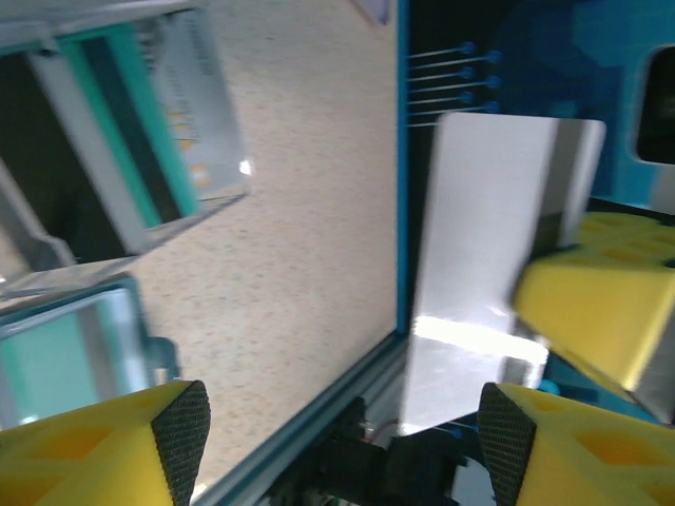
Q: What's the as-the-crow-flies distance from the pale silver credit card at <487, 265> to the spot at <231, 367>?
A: approx. 27.2 cm
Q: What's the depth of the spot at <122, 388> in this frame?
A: approx. 23.6 cm
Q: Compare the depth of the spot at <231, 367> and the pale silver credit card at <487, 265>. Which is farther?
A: the spot at <231, 367>
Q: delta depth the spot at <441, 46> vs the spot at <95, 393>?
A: approx. 43.6 cm
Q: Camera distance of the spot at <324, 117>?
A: approx. 43.8 cm
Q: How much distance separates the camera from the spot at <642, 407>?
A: approx. 11.3 cm
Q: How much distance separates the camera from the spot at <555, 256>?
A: approx. 11.3 cm
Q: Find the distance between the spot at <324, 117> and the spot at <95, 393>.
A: approx. 33.1 cm
